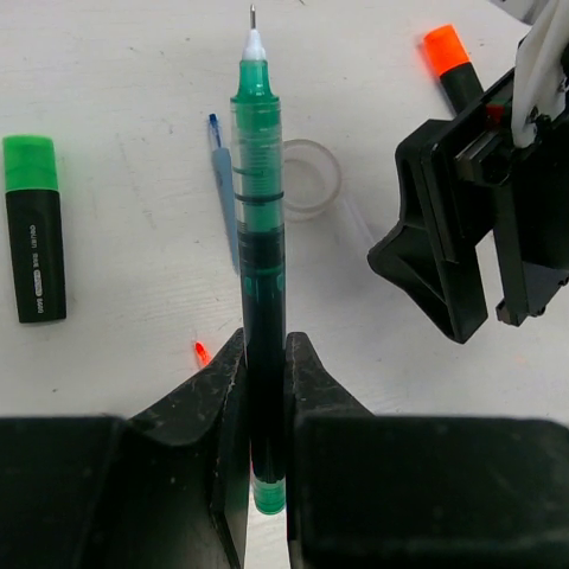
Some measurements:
the orange marker at column 445, row 50 vs the black marker at column 33, row 210 closest ... black marker
the black marker at column 33, row 210 measured length (centimetres) ... 10.5
